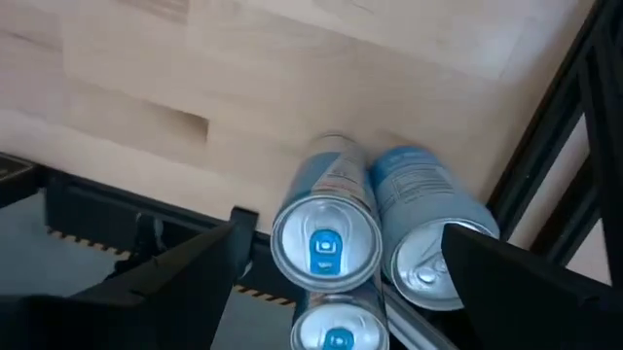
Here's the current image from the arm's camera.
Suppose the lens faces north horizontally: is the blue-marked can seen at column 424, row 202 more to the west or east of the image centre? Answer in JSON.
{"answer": "east"}
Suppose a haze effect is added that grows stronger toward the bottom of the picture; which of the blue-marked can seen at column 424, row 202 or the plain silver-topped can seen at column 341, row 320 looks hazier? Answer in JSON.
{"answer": "the plain silver-topped can"}
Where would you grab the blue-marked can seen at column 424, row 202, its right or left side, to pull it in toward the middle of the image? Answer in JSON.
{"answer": "left"}
